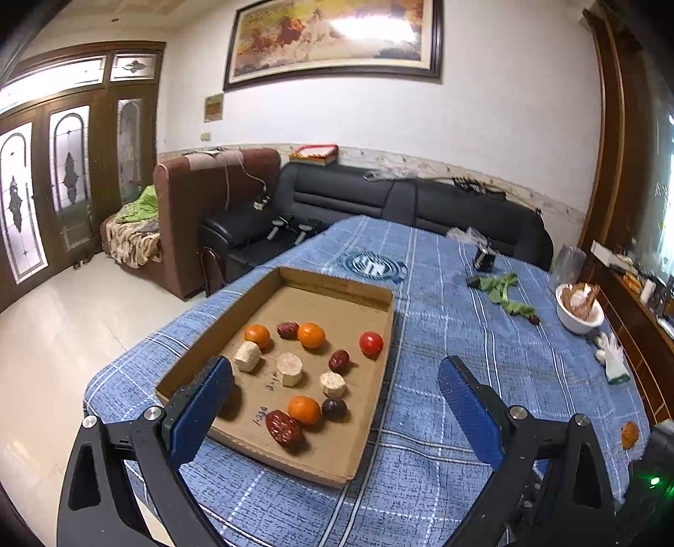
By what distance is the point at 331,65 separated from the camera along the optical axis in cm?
138.0

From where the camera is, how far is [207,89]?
1.867 metres

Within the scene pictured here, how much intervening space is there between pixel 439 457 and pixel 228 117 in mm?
2700

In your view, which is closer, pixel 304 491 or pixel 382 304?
pixel 304 491

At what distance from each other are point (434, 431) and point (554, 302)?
0.526m

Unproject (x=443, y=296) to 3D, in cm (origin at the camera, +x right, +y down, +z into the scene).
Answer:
(21.0, 2.7, 47.6)

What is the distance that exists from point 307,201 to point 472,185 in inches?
42.15

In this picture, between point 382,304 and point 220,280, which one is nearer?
point 382,304

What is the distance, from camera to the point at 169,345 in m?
0.285

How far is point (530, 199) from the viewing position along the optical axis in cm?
124.5

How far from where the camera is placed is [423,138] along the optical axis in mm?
1424

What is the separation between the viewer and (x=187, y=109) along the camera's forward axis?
2.071 m

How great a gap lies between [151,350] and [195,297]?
5.076 feet

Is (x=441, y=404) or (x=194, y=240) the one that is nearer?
(x=441, y=404)

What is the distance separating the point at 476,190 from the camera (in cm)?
133.6

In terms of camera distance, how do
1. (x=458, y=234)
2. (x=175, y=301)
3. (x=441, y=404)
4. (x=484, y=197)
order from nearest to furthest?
(x=441, y=404), (x=458, y=234), (x=484, y=197), (x=175, y=301)

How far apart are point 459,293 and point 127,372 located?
584 mm

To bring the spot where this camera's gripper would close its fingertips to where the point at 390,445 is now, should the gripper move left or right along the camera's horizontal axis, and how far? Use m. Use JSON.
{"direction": "right", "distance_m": 0.055}

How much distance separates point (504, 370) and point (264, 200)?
1727 millimetres

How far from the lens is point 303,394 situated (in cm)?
26.5

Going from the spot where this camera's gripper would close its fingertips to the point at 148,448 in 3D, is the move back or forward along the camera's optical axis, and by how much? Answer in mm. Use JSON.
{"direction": "back", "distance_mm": 84}

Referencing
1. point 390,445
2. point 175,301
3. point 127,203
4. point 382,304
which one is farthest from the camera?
point 127,203

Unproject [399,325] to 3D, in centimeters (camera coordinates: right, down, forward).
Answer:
(10.0, 6.6, 39.5)

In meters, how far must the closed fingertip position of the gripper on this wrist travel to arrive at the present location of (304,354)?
0.201

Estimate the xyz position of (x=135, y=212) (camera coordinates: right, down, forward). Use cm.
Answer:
(-183.3, -64.7, 177.6)

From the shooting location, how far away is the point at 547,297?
19.84 inches

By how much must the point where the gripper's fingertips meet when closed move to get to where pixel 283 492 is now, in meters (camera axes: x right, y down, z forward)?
(-0.043, 0.138, 0.028)
